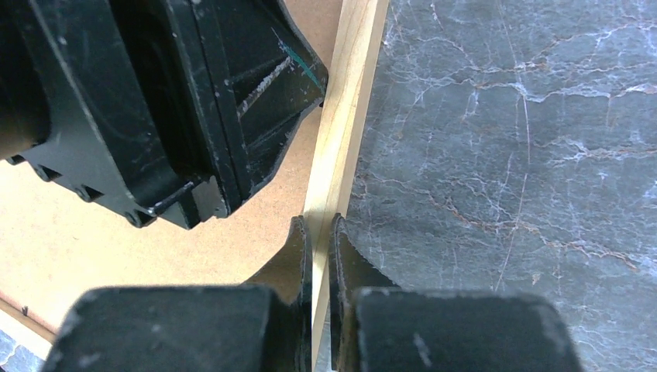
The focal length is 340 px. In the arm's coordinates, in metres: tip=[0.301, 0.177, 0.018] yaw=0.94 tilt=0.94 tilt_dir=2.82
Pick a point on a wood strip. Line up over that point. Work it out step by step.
Wood strip: at (338, 159)
Spot straight below the gripper: (332, 222)
Error right in the picture ~ 0.008 m
Error up in the picture ~ 0.028 m
Picture right, in the arm's axes = (cos(yaw), sin(yaw)) = (cos(0.94), sin(0.94)) = (0.590, 0.808)
Picture up, in the arm's axes = (-sin(yaw), cos(yaw)) = (-0.808, 0.590)
Move = error right * picture right + error up * picture up = 0.008 * (0.590, 0.808) + 0.028 * (-0.808, 0.590) = (-0.018, 0.023) m
Target = tip + move = (0.301, 0.177) + (-0.018, 0.023) = (0.283, 0.200) m
Distance to move = sqrt((-0.018)**2 + 0.023**2) = 0.029 m
Already lined up (within 0.02 m)? 0.029 >= 0.02, so no
